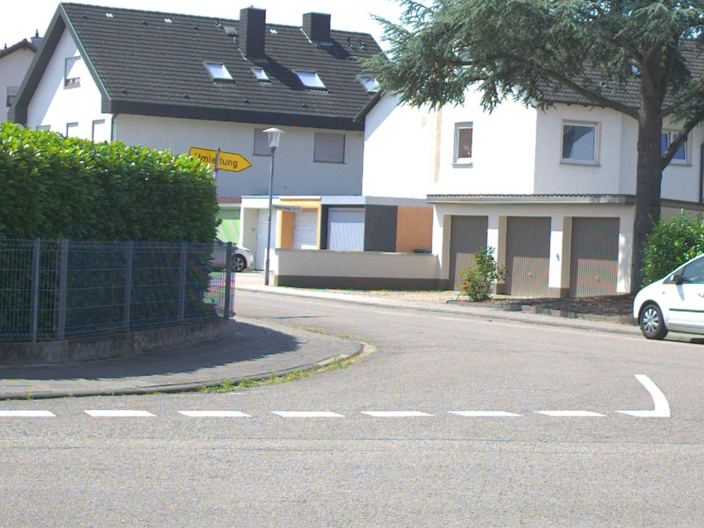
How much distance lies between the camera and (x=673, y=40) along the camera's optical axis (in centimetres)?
3959

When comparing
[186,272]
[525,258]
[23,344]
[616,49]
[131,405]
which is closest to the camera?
[131,405]

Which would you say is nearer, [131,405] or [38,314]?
[131,405]

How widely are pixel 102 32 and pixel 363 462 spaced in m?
68.5

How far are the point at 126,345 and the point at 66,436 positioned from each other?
847cm

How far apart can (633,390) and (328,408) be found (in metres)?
4.15

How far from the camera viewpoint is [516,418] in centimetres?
1482

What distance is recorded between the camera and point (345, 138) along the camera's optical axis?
262ft

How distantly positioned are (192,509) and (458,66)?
33.9 m

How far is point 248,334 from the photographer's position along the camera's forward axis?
25.4 metres

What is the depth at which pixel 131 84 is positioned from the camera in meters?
75.2

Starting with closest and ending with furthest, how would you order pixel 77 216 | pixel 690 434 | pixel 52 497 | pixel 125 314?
pixel 52 497 → pixel 690 434 → pixel 77 216 → pixel 125 314

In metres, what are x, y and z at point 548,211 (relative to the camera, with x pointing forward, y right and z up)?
(49.33, 5.19, 1.38)

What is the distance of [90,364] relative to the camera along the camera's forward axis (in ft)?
64.0

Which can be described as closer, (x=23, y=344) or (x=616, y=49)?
(x=23, y=344)

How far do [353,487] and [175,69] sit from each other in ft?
223

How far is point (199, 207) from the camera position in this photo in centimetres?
2393

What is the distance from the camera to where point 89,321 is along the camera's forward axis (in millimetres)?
21395

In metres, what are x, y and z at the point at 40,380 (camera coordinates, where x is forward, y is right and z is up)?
(17.60, -2.90, -1.09)

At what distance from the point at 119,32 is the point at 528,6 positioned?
4358 centimetres

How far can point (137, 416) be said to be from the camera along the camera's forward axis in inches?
565

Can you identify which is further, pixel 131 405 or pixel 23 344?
pixel 23 344

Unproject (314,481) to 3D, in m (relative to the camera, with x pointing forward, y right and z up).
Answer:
(10.41, -0.21, -1.20)
